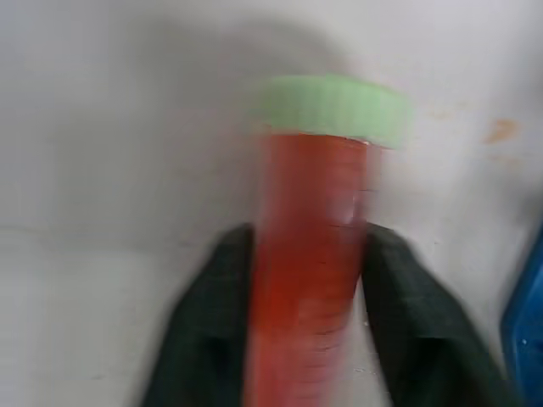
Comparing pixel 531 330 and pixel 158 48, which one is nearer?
pixel 158 48

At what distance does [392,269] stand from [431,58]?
2.54 inches

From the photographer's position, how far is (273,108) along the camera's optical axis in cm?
8.6

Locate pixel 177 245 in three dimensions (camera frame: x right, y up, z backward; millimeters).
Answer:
(-29, -13, -102)

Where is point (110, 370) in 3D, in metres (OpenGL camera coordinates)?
(-0.052, -0.054, -0.107)

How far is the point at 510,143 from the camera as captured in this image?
4.18 inches

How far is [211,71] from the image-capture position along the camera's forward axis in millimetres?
93

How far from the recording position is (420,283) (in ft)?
0.232

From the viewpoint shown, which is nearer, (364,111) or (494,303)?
(364,111)

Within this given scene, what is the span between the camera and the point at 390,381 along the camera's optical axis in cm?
7.4

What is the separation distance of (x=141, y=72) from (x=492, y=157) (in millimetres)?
111

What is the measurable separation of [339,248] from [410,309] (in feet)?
0.076

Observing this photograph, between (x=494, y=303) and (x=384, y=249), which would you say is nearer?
(x=384, y=249)

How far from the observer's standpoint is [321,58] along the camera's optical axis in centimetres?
9.0

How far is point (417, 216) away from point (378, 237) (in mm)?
26

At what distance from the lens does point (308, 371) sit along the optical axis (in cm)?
9.3

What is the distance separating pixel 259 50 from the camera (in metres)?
0.091

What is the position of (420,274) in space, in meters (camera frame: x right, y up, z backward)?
(0.032, -0.015, -0.073)

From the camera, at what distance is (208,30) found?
91 mm

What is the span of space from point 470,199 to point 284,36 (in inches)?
3.06

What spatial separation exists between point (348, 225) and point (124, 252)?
69mm
